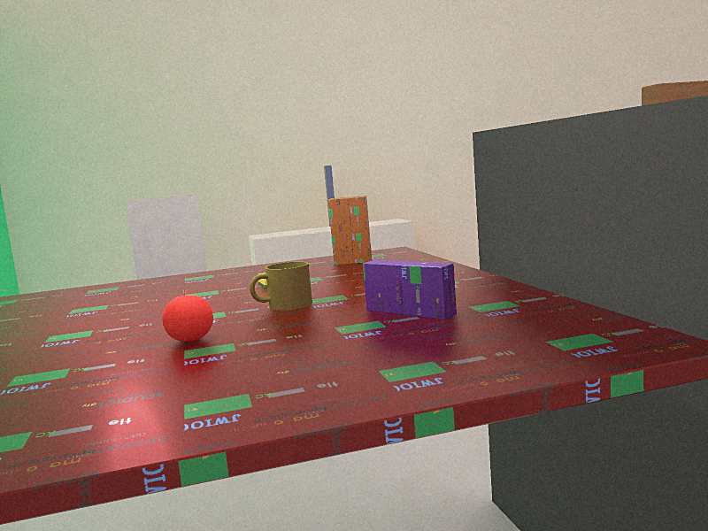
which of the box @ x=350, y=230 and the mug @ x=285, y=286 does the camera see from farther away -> the box
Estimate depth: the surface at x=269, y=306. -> 1212 mm
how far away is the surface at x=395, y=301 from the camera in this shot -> 1069 mm
